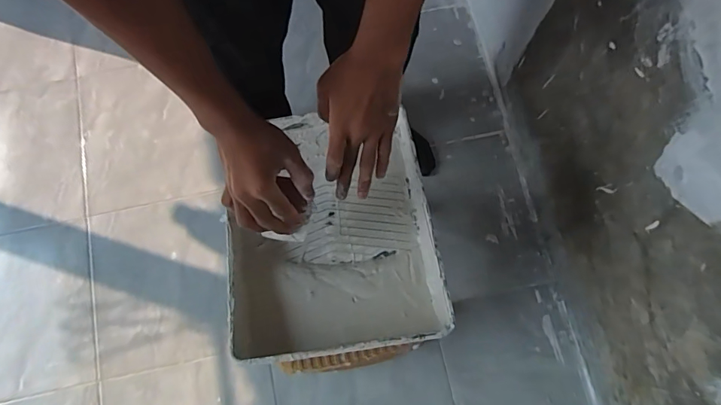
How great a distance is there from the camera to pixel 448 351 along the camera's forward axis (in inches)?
40.16

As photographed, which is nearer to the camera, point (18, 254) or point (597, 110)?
point (597, 110)

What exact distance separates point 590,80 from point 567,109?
9.4 cm

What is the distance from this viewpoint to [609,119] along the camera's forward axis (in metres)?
0.743

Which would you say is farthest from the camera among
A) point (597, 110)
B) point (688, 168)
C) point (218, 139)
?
point (597, 110)

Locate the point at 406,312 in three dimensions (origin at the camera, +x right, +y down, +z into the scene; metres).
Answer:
(0.062, 0.147, 0.587)

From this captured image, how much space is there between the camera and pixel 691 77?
0.558 meters

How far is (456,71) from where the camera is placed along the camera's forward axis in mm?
1175

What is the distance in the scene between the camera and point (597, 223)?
82.3 centimetres

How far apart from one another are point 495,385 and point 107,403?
2.884 ft

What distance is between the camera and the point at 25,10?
1.204 m

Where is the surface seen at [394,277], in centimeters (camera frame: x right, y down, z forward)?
(4.7, 10.2, 60.0)

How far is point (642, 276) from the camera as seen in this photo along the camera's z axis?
729 millimetres

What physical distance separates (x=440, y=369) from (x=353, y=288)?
1.762 ft

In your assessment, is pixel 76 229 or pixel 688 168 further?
pixel 76 229

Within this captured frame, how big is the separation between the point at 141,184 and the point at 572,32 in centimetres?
102.0

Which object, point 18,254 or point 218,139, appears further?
point 18,254

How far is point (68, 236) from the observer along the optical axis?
41.91 inches

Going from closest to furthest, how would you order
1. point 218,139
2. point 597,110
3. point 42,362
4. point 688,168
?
point 218,139 → point 688,168 → point 597,110 → point 42,362

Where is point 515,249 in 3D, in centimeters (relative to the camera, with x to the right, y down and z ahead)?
(38.1, 11.5, 107.5)

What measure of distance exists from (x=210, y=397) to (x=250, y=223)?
2.189 ft

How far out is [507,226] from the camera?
1.086 meters

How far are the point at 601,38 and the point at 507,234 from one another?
1.659 feet
